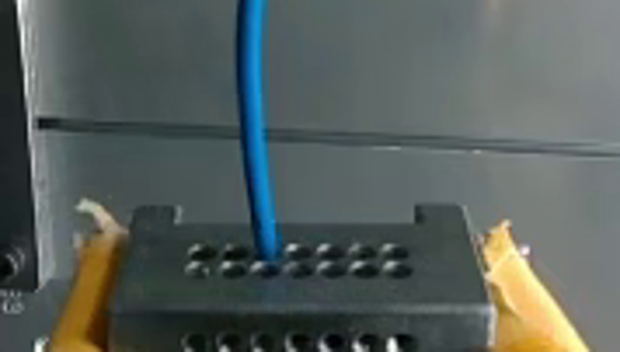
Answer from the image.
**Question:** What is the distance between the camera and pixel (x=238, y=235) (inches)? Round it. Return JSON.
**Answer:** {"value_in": 5}

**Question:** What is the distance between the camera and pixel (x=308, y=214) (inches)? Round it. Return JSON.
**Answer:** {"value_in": 11}

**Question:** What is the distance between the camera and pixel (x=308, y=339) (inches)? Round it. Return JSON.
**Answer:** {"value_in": 4}

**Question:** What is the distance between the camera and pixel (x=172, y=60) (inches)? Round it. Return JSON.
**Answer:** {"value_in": 11}

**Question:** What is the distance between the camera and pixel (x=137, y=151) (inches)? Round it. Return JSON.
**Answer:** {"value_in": 11}

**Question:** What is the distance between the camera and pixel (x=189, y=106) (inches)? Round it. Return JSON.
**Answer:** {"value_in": 11}

